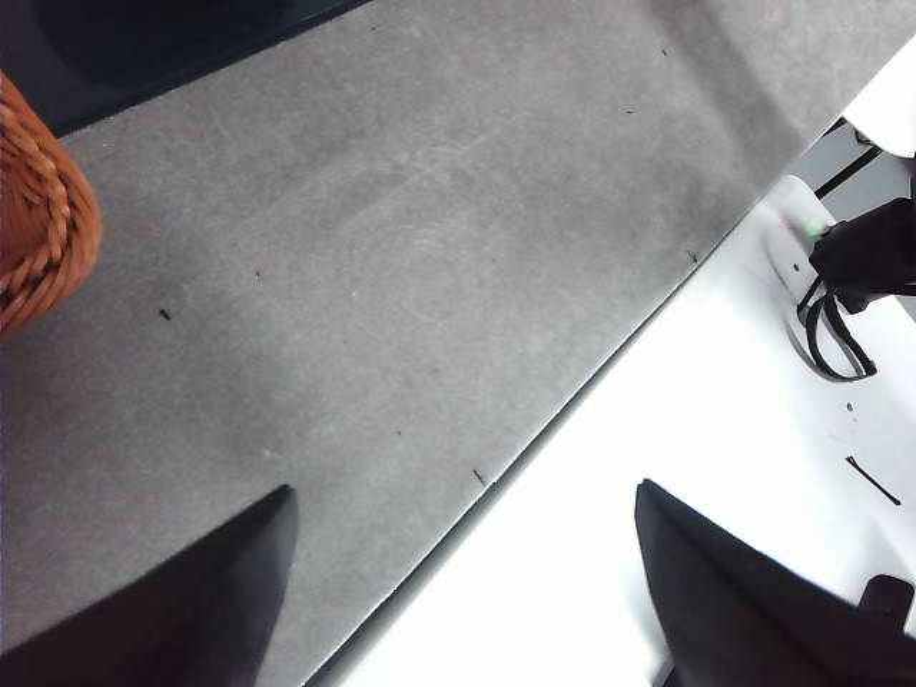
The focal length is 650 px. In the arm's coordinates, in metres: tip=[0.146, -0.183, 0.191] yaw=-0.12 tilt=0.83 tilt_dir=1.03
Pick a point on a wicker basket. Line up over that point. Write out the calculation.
Wicker basket: at (49, 208)
Where the gripper would land: (302, 557)
Gap right in the image: about -0.102 m
Gap up in the image: about 0.100 m
Image right, in the arm's axes = (cos(yaw), sin(yaw)) = (cos(-0.12), sin(-0.12)) = (0.993, -0.120)
Image up, in the arm's axes = (-sin(yaw), cos(yaw)) = (0.120, 0.993)
Move = gap right * image right + gap up * image up = -0.102 * (0.993, -0.120) + 0.100 * (0.120, 0.993) = (-0.089, 0.112) m
Goal = tip + move = (0.146, -0.183) + (-0.089, 0.112) = (0.057, -0.071) m
Distance to move = sqrt((-0.089)^2 + 0.112^2) = 0.143 m
Lined up before the move (within 0.02 m)? 0.143 >= 0.02, so no
